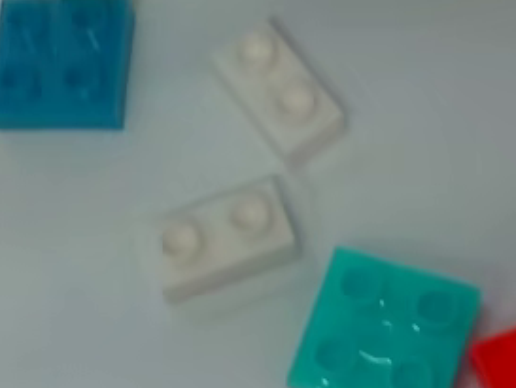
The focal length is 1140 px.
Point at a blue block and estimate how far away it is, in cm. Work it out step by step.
Position in the image: (386, 332)
Edge pixels: (311, 315), (458, 364)
Size in the image = sqrt((458 - 311)^2 + (364 - 315)^2) = 155 px
Real size: about 3.0 cm
Distance = focal length * real size / size in the image = 1140 * 3.0 / 155 = 22.1 cm
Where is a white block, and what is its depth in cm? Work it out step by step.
Position in the image: (286, 103)
Edge pixels: (237, 42), (322, 146)
Size in the image = sqrt((322 - 237)^2 + (146 - 42)^2) = 134 px
Real size: about 3.2 cm
Distance = focal length * real size / size in the image = 1140 * 3.2 / 134 = 27.2 cm
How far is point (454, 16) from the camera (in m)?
0.259
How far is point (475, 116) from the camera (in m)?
0.250
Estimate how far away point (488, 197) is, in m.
0.244
